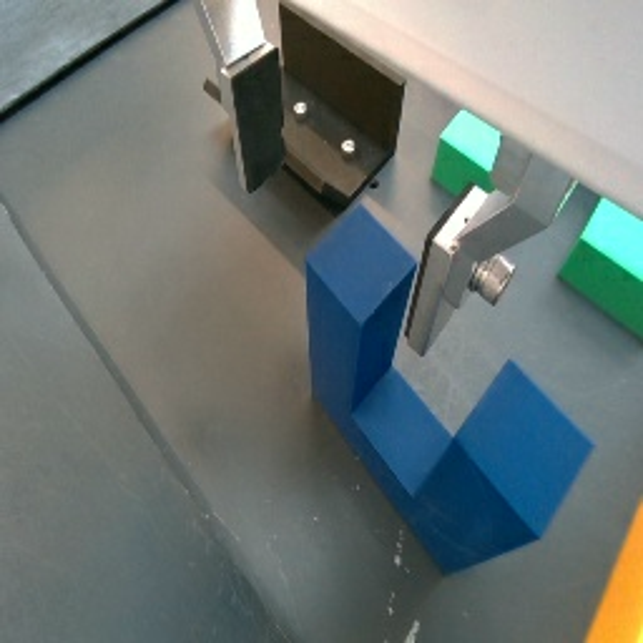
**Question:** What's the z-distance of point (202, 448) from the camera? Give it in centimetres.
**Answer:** 22.2 cm.

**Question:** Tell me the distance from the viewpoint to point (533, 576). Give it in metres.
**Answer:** 0.193 m.

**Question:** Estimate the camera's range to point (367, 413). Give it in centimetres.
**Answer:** 19.1 cm.

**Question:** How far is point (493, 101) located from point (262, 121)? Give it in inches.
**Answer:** 3.9 in.

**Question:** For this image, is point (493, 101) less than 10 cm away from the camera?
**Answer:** Yes.

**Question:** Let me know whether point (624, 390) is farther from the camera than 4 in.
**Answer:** Yes.

